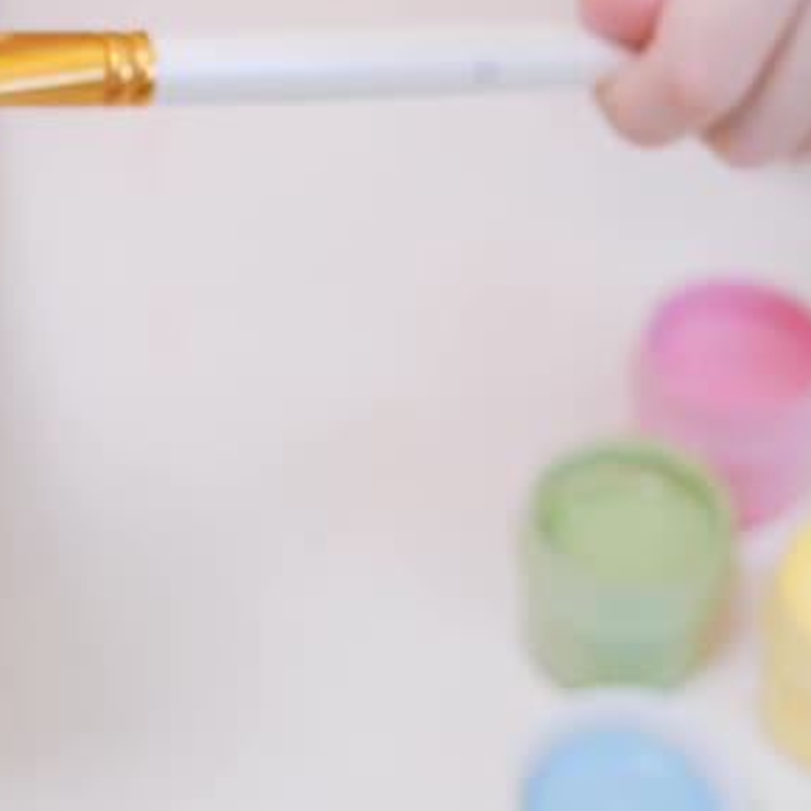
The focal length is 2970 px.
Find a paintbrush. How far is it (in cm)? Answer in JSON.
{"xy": [155, 62], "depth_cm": 40.6}
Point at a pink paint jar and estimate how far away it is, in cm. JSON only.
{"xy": [742, 390], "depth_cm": 51.0}
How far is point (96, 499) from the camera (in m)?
0.502
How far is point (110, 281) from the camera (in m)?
0.533
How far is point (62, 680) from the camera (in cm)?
47.9
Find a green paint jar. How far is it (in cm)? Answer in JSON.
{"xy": [625, 566], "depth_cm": 47.4}
